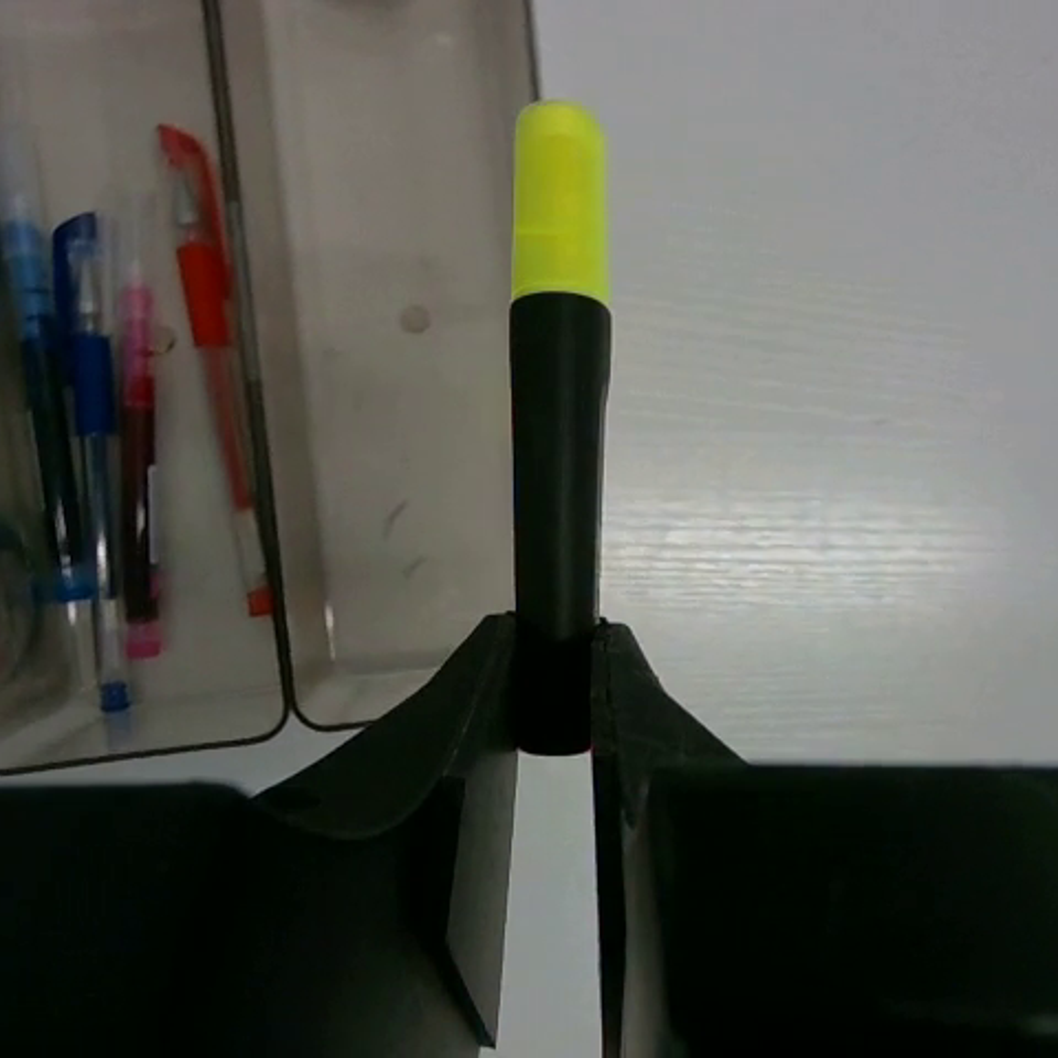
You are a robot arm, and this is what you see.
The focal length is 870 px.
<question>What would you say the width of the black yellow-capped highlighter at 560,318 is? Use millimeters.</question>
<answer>approximately 14 millimeters</answer>
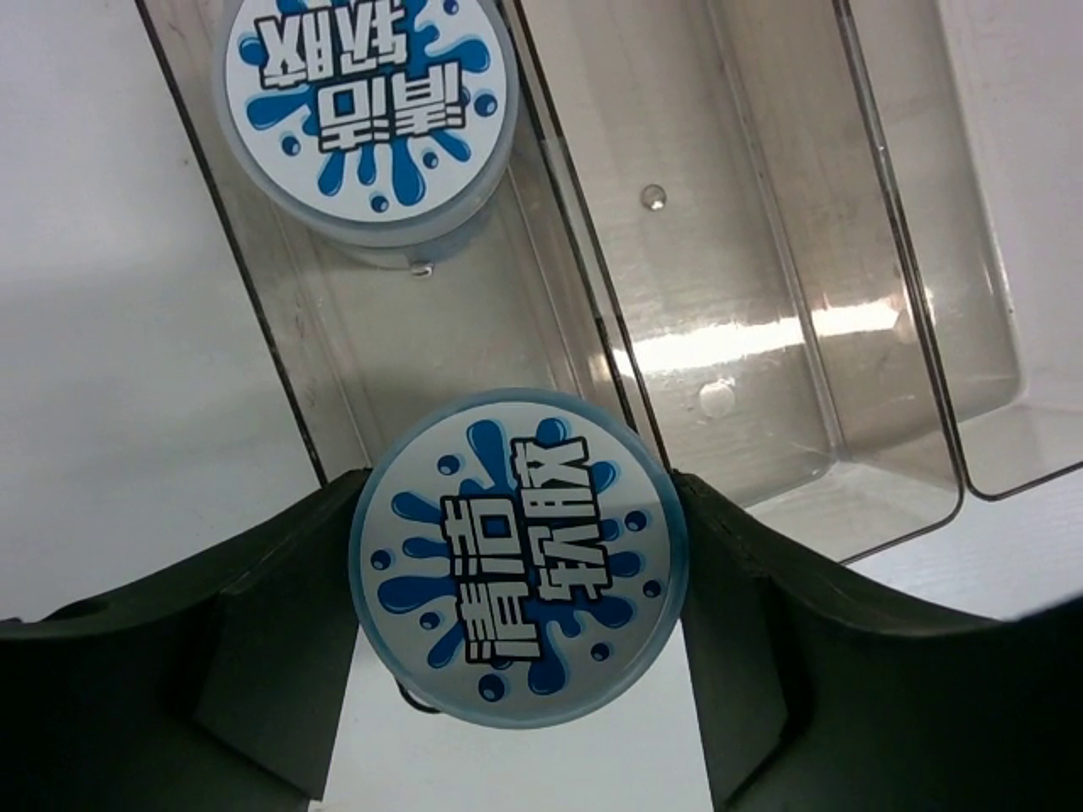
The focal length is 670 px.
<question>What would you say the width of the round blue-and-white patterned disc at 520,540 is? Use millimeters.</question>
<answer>approximately 62 millimeters</answer>
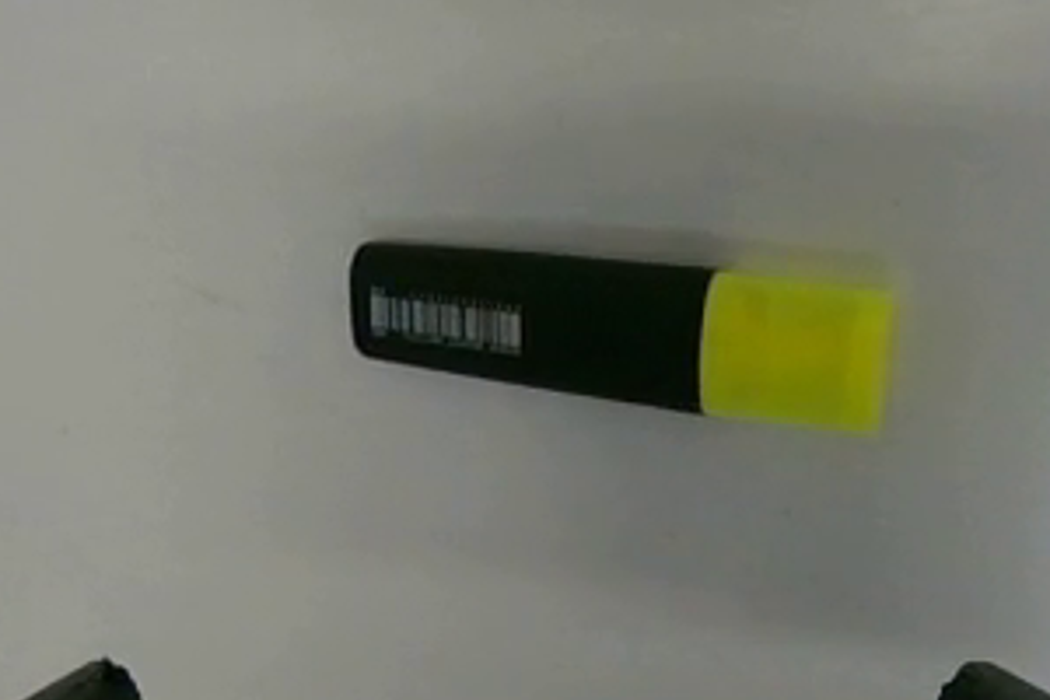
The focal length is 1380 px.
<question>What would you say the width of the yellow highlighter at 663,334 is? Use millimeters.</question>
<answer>approximately 24 millimeters</answer>
